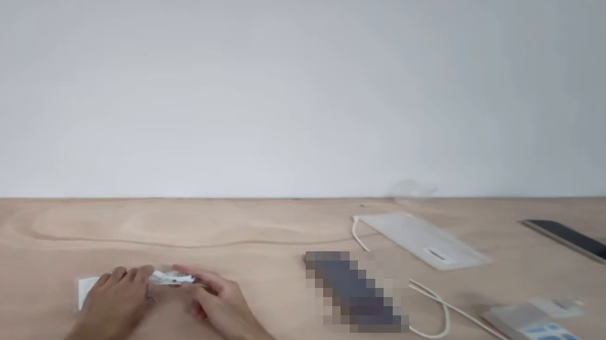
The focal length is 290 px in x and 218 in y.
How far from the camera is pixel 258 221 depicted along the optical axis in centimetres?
64.8

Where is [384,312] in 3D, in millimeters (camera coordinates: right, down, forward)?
(111, 273, 480)

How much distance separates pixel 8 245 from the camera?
33.3cm

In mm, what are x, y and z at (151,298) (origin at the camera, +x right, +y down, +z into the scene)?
(-195, 240, 343)

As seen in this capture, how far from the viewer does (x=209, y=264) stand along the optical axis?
0.46m

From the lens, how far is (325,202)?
844 millimetres

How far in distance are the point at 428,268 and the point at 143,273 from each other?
521 millimetres

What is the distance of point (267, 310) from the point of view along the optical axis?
0.41m

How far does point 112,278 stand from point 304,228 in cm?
43.5

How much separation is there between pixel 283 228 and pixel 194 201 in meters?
0.21

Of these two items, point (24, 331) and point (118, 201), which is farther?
point (118, 201)

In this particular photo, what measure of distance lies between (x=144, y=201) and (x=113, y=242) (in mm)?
186

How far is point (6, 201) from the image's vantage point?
1.440 ft

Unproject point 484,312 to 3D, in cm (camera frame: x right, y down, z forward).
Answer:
(25.8, 29.7, 58.0)

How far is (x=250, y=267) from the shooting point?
1.606 feet

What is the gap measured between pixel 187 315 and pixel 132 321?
82 millimetres

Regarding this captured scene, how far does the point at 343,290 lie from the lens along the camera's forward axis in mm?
483

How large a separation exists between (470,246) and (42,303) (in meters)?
0.83

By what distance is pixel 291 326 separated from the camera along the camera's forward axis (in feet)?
1.31

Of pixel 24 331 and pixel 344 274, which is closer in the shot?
pixel 24 331
